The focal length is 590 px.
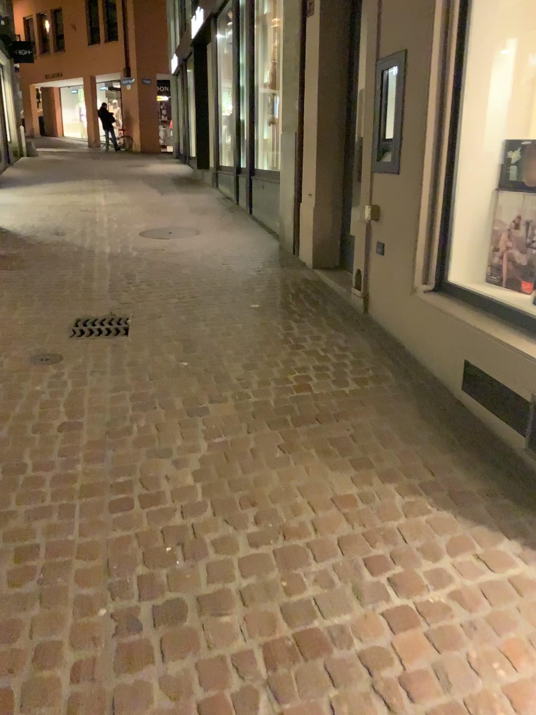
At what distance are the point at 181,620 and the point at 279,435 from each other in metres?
1.05

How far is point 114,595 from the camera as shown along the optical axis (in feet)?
5.71

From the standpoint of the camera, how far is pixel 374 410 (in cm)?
278

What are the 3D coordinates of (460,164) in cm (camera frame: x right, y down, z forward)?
(105, -100, 319)

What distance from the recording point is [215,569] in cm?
183

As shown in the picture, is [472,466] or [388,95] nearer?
[472,466]

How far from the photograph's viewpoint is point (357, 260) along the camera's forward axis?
4.14 meters

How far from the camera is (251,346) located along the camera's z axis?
11.7ft

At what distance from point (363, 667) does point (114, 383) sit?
2003 mm

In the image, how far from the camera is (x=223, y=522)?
2.05 metres

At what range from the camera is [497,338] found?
256cm

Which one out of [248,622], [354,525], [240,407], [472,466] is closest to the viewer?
[248,622]

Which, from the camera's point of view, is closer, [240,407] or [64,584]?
[64,584]

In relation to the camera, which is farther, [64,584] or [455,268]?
[455,268]

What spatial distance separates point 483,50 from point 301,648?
292 cm

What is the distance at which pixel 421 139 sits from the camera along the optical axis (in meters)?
3.16

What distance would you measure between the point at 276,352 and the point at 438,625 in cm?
204

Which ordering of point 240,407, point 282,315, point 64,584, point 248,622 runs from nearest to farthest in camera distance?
point 248,622
point 64,584
point 240,407
point 282,315

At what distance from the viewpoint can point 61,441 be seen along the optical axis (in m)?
2.53

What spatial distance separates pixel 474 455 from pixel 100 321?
260 centimetres

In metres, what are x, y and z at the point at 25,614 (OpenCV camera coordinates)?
(-0.68, 0.74, 1.66)

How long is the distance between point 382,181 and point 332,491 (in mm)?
2239

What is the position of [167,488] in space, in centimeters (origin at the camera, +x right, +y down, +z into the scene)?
(-38, 53, 223)
